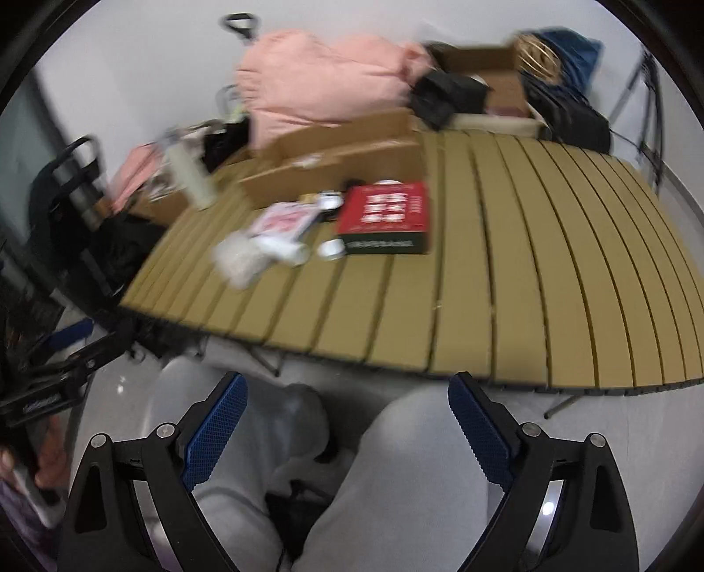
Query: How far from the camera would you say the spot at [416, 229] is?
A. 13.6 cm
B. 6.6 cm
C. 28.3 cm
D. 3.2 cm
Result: C
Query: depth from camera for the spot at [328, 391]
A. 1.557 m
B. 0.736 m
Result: B
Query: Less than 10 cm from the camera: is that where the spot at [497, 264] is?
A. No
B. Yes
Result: A
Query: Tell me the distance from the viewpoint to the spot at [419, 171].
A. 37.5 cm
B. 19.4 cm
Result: A
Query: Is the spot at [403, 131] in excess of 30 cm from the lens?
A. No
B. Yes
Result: B
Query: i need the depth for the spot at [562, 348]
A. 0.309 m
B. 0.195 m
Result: B
